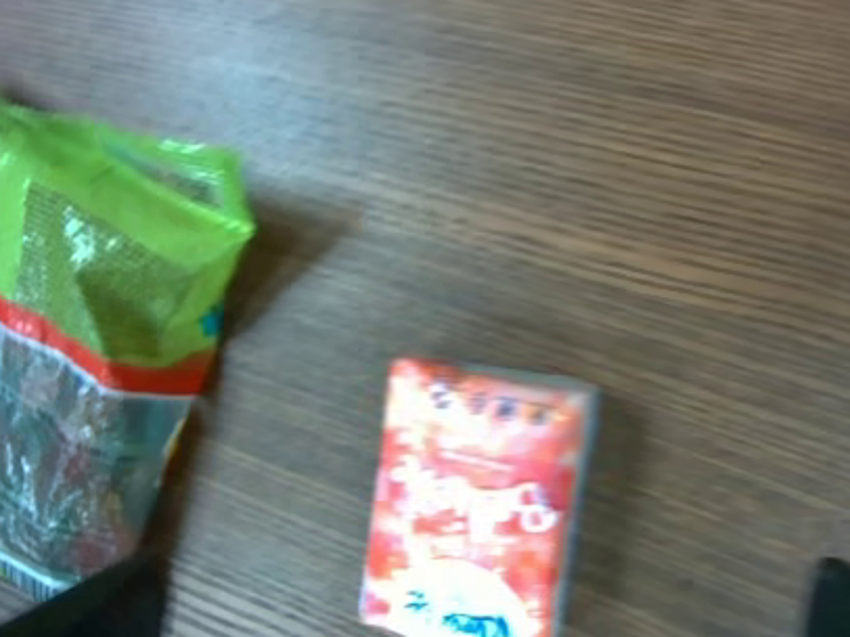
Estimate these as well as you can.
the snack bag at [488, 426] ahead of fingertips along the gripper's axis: 7.1 centimetres
